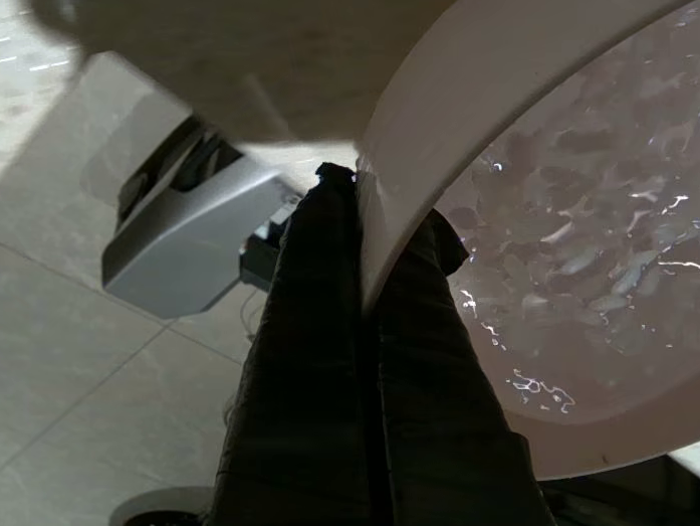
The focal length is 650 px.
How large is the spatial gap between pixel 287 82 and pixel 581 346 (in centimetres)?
10.1

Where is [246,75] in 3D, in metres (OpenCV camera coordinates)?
(-0.024, -0.043, 0.147)

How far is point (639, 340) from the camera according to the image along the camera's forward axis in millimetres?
177

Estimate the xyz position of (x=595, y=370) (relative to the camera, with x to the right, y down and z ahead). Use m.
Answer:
(0.064, 0.028, 0.179)

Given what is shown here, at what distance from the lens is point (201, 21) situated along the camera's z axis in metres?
0.136

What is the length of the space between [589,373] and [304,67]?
0.355ft

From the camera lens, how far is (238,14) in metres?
0.137

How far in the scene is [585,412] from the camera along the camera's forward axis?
18.1cm

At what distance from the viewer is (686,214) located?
6.36 inches

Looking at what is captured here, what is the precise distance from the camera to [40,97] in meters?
0.138

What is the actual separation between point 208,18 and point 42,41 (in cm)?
3.5

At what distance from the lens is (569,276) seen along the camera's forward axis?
0.168 m

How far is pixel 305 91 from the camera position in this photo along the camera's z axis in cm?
15.3

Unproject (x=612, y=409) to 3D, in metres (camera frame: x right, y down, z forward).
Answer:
(0.069, 0.039, 0.181)

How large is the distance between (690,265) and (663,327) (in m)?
0.018

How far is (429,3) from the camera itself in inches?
5.64

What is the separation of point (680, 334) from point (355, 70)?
0.354ft
